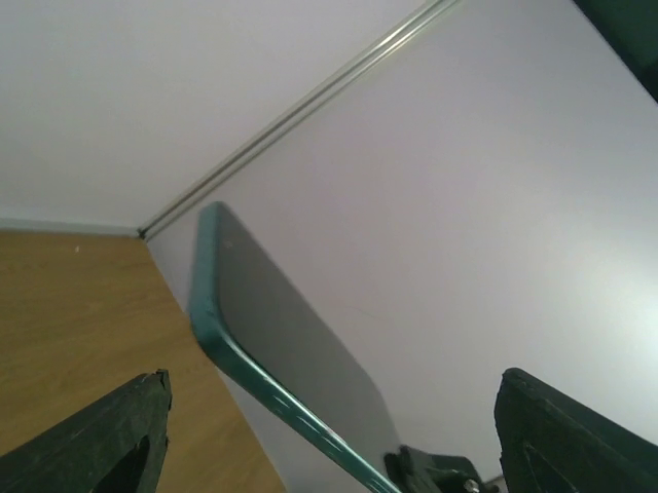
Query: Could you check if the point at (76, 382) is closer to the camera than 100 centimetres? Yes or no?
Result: yes
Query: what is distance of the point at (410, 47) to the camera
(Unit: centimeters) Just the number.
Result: 77.0
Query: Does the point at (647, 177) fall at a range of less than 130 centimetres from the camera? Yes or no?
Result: yes
